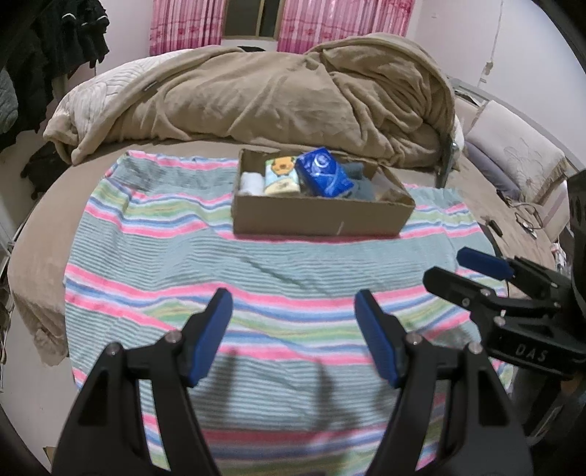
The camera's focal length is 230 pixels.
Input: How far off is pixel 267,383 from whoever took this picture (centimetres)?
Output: 15.1 centimetres
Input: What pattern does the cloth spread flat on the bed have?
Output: Wavy multicoloured stripes
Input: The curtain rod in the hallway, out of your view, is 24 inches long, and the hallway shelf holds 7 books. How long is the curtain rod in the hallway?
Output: The curtain rod in the hallway is 24 inches long.
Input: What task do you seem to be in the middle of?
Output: I seem to be packing items into a box on a bed, or taking them out.
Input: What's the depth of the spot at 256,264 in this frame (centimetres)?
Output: 25.7 centimetres
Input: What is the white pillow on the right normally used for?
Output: Resting your head on
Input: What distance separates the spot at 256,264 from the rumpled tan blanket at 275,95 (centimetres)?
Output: 42.2 centimetres
